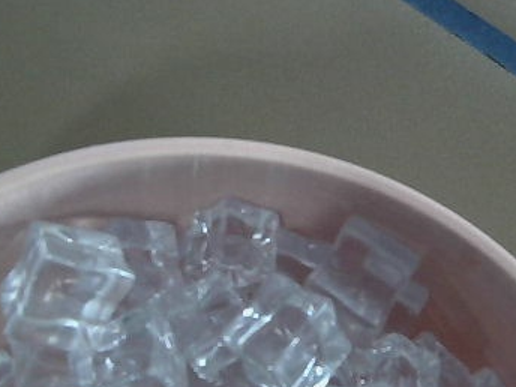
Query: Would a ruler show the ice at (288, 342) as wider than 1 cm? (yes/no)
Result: Yes.
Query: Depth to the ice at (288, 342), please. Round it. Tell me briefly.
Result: Approximately 17 cm.
